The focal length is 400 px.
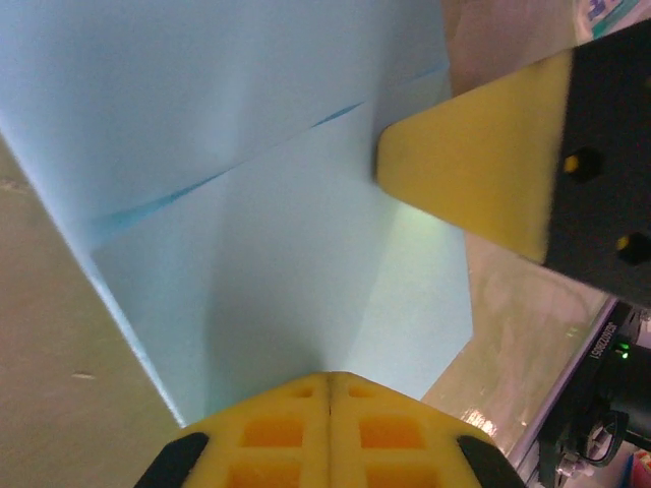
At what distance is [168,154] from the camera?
0.207 ft

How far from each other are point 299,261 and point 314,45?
0.044 metres

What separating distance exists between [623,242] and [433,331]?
0.070 m

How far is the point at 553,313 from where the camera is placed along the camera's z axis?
216 mm

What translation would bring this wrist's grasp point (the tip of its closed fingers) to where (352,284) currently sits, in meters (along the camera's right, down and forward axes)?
(0.006, -0.020, 0.004)

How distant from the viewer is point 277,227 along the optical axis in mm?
80

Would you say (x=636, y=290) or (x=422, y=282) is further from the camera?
(x=422, y=282)

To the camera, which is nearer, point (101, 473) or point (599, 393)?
point (101, 473)

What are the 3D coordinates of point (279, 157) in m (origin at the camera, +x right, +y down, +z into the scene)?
(-0.009, -0.017, 0.077)

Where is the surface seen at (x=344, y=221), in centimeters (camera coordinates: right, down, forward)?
(0.4, -0.5, 9.3)

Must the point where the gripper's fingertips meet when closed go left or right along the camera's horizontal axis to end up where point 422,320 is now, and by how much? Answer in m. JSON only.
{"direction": "right", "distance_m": 0.029}

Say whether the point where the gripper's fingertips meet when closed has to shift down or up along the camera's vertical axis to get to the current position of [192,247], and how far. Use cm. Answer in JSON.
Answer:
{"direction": "up", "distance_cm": 2.9}

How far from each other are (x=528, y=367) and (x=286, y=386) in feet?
0.561

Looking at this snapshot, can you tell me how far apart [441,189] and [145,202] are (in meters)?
0.055

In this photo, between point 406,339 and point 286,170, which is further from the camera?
point 406,339

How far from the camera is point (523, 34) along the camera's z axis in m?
0.131

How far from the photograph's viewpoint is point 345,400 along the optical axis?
0.076 metres

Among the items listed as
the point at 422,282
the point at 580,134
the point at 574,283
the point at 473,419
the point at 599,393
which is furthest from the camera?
the point at 599,393

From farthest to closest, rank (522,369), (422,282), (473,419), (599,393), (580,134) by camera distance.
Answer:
(599,393)
(522,369)
(473,419)
(422,282)
(580,134)

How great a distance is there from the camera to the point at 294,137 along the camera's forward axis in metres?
0.079

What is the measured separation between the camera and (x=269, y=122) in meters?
0.074

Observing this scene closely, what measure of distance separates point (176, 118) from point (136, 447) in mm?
57

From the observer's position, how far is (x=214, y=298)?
0.243 ft

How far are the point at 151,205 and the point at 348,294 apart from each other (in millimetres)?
52

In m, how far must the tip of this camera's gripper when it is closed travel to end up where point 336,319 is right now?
0.012

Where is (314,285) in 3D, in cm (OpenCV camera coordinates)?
(-0.2, 0.9, 9.1)

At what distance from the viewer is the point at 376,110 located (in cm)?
9.2
